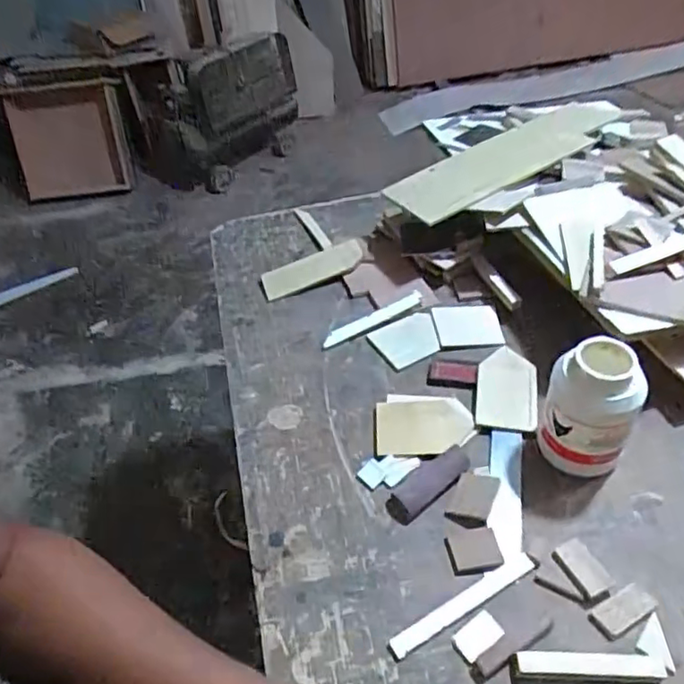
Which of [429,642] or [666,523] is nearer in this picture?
[429,642]

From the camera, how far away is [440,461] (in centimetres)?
74.0

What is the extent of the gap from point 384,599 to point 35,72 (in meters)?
2.401

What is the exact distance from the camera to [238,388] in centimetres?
85.2

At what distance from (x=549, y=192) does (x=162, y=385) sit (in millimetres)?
1354

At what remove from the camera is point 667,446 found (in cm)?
74.5

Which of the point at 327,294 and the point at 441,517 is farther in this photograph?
the point at 327,294

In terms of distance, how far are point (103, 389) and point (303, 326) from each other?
3.813 feet

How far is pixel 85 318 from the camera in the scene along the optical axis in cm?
204.5

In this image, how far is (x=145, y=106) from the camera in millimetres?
2369

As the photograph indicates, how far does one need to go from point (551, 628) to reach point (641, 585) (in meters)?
0.106

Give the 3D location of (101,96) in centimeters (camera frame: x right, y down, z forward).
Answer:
(-91.6, -93.6, 234.5)

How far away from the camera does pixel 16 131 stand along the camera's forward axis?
8.012 feet

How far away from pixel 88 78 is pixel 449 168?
1801 millimetres

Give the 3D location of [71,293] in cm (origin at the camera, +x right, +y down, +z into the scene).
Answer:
(-93.4, -16.8, 212.4)

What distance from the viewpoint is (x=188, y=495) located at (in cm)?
168.2

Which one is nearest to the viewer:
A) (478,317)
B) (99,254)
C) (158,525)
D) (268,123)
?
(478,317)

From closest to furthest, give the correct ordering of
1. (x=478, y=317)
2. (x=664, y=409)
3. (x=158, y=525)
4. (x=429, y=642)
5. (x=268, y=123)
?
(x=429, y=642) → (x=664, y=409) → (x=478, y=317) → (x=158, y=525) → (x=268, y=123)

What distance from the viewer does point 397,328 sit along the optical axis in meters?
0.908

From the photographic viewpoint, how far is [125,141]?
2467 mm

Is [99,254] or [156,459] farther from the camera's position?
[99,254]

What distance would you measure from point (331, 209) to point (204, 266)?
1.173 m

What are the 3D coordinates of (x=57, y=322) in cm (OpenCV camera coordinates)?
(-92.5, -6.3, 200.3)
